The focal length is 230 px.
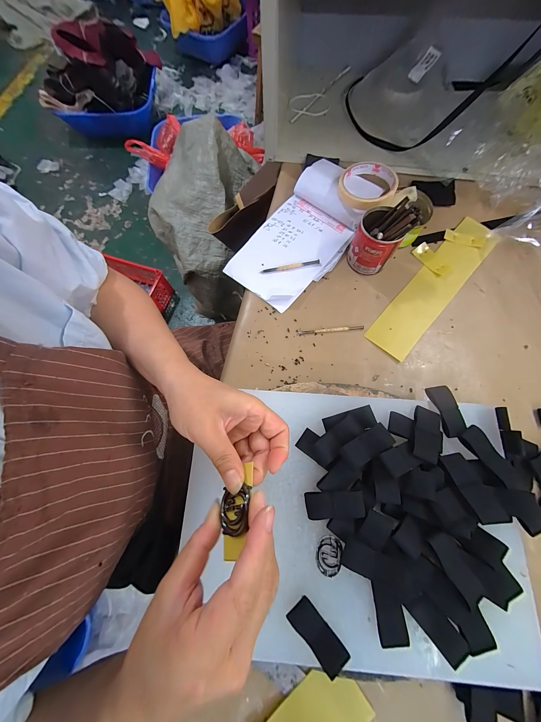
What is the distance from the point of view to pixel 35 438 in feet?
0.526

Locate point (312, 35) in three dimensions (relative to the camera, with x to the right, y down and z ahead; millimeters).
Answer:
(96, -747, 533)

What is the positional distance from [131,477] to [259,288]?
0.289 m

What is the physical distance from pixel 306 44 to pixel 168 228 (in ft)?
1.952

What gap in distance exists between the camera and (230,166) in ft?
2.646

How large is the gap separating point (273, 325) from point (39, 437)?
275mm

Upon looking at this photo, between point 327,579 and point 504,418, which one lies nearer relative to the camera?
point 327,579

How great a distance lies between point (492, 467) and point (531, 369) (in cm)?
19.2

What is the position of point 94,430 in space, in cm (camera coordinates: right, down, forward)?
(-14.7, 5.8, 19.3)

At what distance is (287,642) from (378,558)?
0.379 ft

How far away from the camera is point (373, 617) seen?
0.227 meters

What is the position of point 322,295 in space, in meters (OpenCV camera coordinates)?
(0.083, -0.104, 0.369)

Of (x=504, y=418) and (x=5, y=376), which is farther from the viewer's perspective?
(x=504, y=418)

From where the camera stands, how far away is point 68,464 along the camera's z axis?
0.582 ft

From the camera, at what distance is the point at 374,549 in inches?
9.00

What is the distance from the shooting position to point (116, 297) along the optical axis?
0.894 ft

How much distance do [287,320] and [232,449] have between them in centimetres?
22.1

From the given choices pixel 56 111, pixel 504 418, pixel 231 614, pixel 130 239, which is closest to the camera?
pixel 231 614

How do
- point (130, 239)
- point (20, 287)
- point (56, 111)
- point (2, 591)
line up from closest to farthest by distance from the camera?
point (2, 591)
point (20, 287)
point (130, 239)
point (56, 111)

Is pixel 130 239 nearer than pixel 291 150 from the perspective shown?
No

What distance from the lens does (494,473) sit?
246mm

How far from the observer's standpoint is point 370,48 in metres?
0.544

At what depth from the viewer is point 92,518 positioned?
19.1cm
